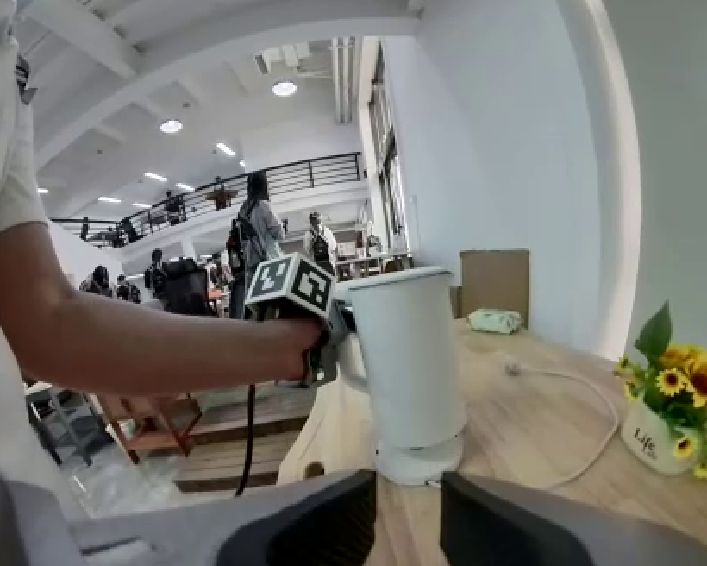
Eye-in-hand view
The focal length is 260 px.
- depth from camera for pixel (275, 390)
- 194.3 cm
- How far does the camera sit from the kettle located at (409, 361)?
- 27.2 cm
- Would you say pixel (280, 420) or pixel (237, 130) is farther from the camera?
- pixel (237, 130)
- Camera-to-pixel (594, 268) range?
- 56.2 cm
